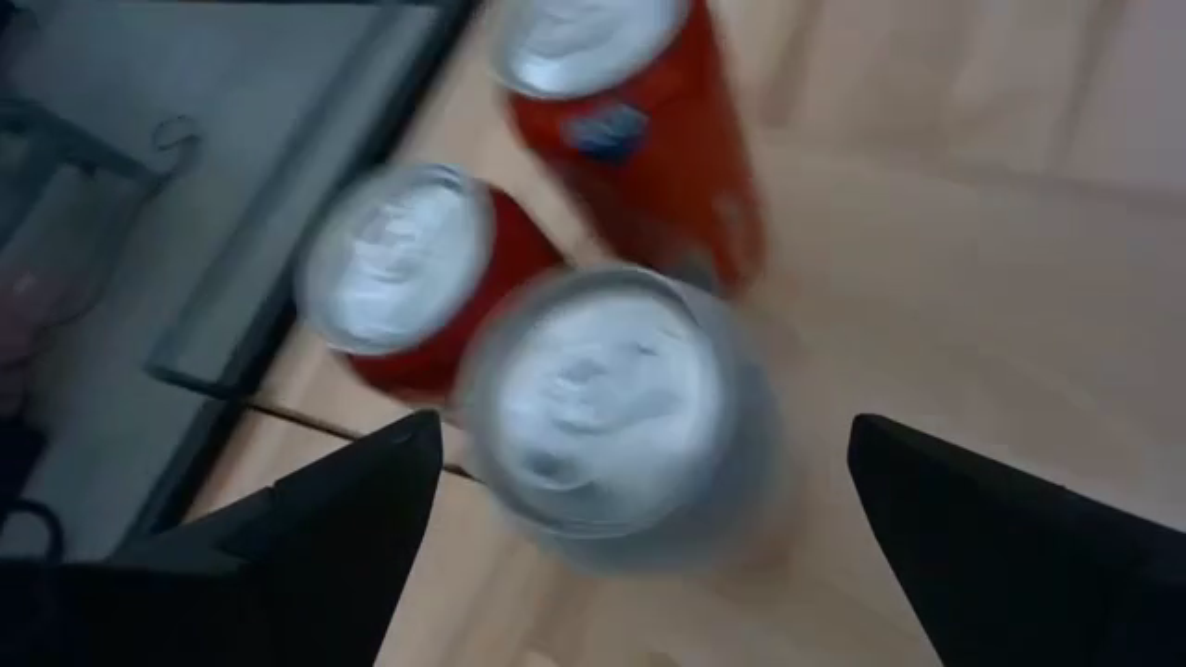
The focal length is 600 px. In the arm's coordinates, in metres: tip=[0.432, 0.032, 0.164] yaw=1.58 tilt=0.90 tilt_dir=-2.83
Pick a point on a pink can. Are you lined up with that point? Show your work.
Pink can: pixel (612, 417)
Going straight down, the gripper lands at: (652, 444)
Offset right in the image ~ -0.003 m
Offset up in the image ~ 0.000 m
Image right, in the arm's axes = (cos(yaw), sin(yaw)) = (cos(1.58), sin(1.58)) = (-0.009, 1.000)
Image up, in the arm's axes = (-sin(yaw), cos(yaw)) = (-1.000, -0.009)
Move = offset right * image right + offset up * image up = -0.003 * (-0.009, 1.000) + 0.000 * (-1.000, -0.009) = (0.000, -0.003) m
New position = tip + move = (0.432, 0.032) + (0.000, -0.003) = (0.432, 0.029) m
Distance to move = sqrt(0.000**2 + (-0.003)**2) = 0.003 m
Lined up (within 0.02 m)? 0.003 < 0.02, so yes
